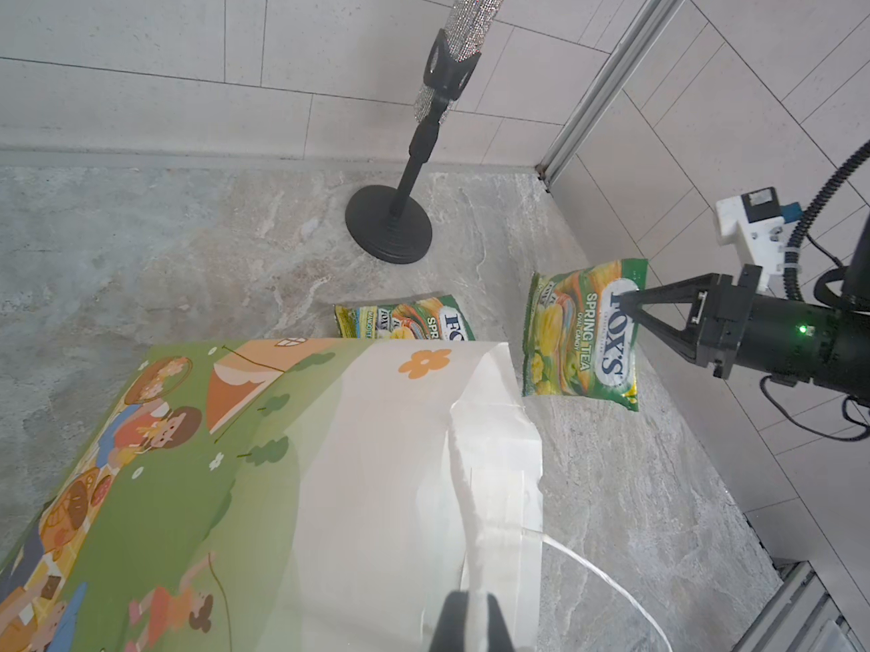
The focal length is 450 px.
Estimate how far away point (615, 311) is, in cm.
43.0
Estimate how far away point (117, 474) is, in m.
0.224
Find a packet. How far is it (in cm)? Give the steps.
Position in the image: (581, 339)
Edge pixels: (579, 395), (588, 267)
Size in pixels = sqrt((588 - 579)^2 + (395 - 267)^2) = 128 px
Actual size: about 12.6 cm
Distance = focal length * actual size / size in pixels = 450 * 12.6 / 128 = 44.3 cm
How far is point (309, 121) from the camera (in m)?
0.551
